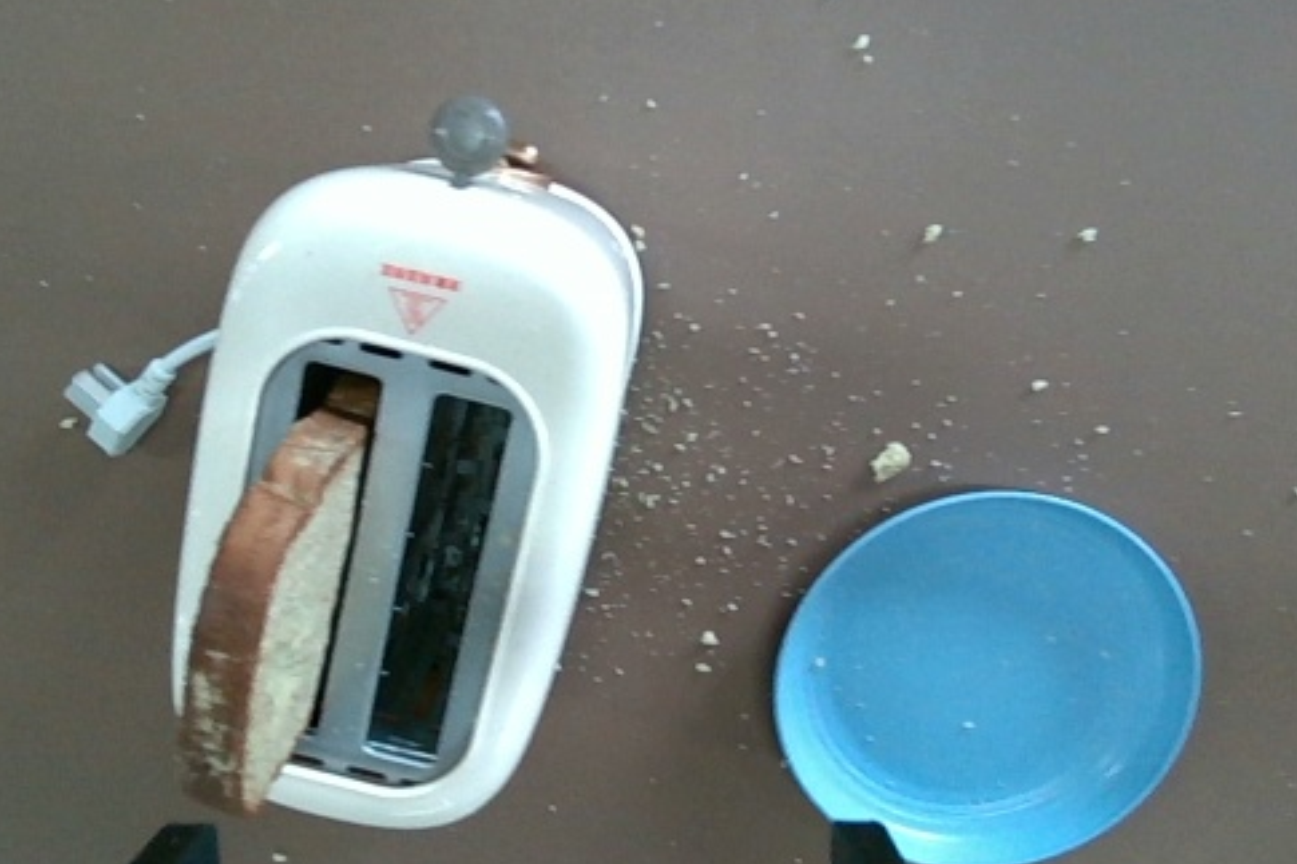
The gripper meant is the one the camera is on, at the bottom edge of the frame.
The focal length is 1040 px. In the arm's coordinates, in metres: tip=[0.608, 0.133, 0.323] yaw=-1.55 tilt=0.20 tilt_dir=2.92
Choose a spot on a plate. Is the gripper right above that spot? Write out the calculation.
Plate: at (993, 667)
Spot straight below the gripper: (586, 495)
Offset right in the picture ≈ 0.186 m
Offset up in the picture ≈ -0.141 m
Picture right, in the arm's axes = (cos(yaw), sin(yaw)) = (cos(-1.55), sin(-1.55)) = (0.021, -1.000)
Picture up, in the arm's axes = (-sin(yaw), cos(yaw)) = (1.000, 0.021)
Move = offset right × picture right + offset up × picture up = 0.186 × (0.021, -1.000) + (-0.141) × (1.000, 0.021) = (-0.137, -0.189) m
Goal = tip + move = (0.608, 0.133) + (-0.137, -0.189) = (0.471, -0.056) m
Distance to move = √((-0.137)² + (-0.189)²) = 0.233 m
Lined up (within 0.02 m)? 0.233 ≥ 0.02, so no
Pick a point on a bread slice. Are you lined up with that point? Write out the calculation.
Bread slice: at (268, 608)
Spot straight below the gripper: (586, 495)
Offset right in the picture ≈ -0.077 m
Offset up in the picture ≈ -0.005 m
Picture right, in the arm's axes = (cos(yaw), sin(yaw)) = (cos(-1.55), sin(-1.55)) = (0.021, -1.000)
Picture up, in the arm's axes = (-sin(yaw), cos(yaw)) = (1.000, 0.021)
Move = offset right × picture right + offset up × picture up = -0.077 × (0.021, -1.000) + (-0.005) × (1.000, 0.021) = (-0.007, 0.077) m
Goal = tip + move = (0.608, 0.133) + (-0.007, 0.077) = (0.601, 0.210) m
Distance to move = √((-0.007)² + 0.077²) = 0.077 m
Lined up (within 0.02 m)? 0.077 ≥ 0.02, so no
